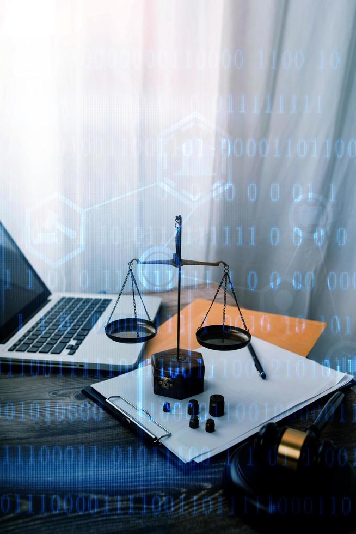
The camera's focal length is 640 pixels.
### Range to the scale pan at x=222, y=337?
96.3 centimeters

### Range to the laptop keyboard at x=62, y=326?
118.7 centimeters

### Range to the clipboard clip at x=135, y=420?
88.5 centimeters

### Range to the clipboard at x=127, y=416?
89.4 centimeters

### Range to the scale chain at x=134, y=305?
95.5 centimeters

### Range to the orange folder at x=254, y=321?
127.3 centimeters

